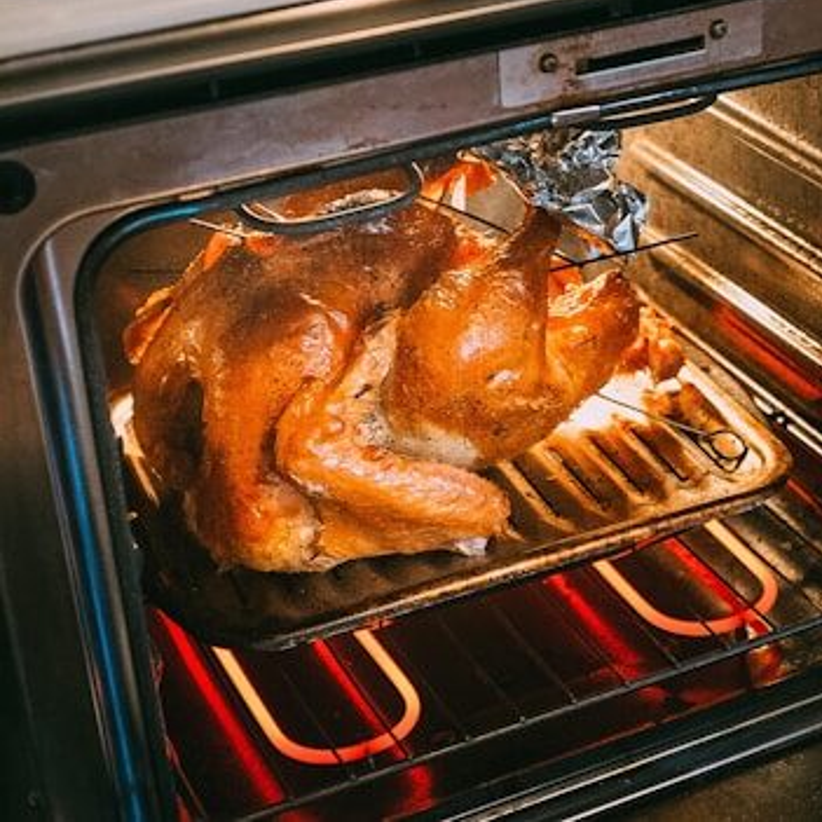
How long is the roasting pan at pixel x=544, y=535, as best you can tell?
=> about 0.40 m
Depth reading at the roasted turkey at pixel x=364, y=382?
=> about 1.60 m
